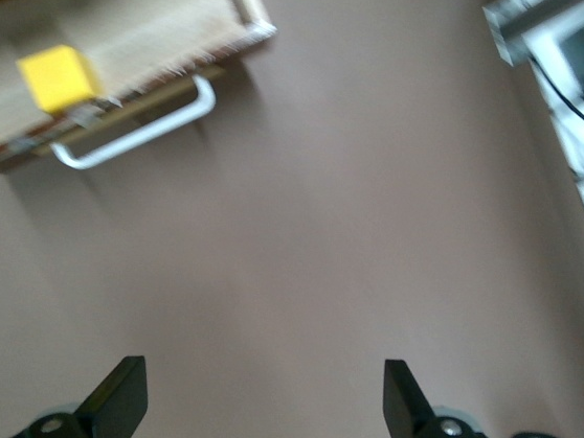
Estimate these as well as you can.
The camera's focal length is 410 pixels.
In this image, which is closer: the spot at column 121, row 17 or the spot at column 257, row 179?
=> The spot at column 121, row 17
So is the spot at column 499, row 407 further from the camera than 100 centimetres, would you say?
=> No
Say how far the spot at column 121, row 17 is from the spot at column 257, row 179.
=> 25.4 centimetres
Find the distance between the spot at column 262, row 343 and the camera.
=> 60.4 centimetres
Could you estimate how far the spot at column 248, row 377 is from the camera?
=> 60.8 centimetres
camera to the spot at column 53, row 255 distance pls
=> 56.2 centimetres
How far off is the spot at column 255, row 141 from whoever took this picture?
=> 57.1 centimetres
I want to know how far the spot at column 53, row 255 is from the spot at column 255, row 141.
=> 32.3 centimetres
